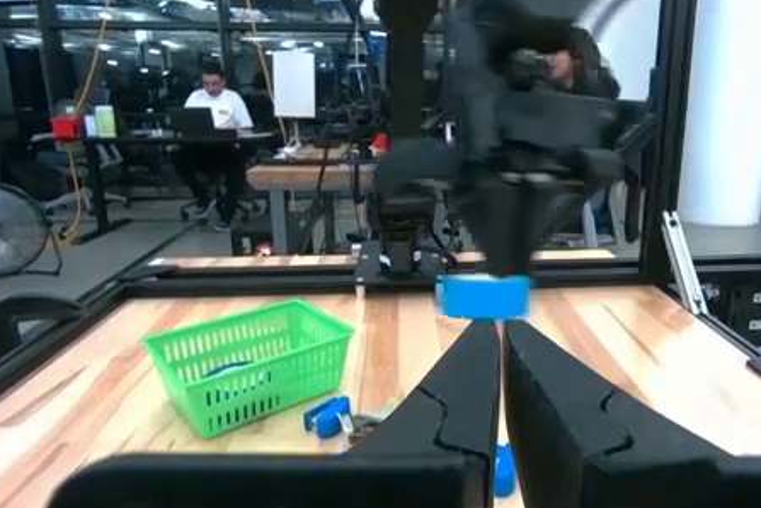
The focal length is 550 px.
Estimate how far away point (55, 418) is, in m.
0.455
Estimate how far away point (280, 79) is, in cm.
212.7
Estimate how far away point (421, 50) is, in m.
0.642
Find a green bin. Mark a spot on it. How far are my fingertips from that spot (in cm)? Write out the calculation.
Where the fingertips would meet: at (502, 342), depth ~ 11.0 cm
Green bin: at (227, 382), depth ~ 42.9 cm
Forward = object depth - fingertip depth = 42.9 - 11.0 = 31.9 cm
Right of the fingertips ~ -18.5 cm
Down from the fingertips ~ 8.8 cm
Straight-line distance = sqrt(forward**2 + right**2 + down**2) = sqrt(31.9**2 + (-18.5)**2 + 8.8**2) = 37.9 cm
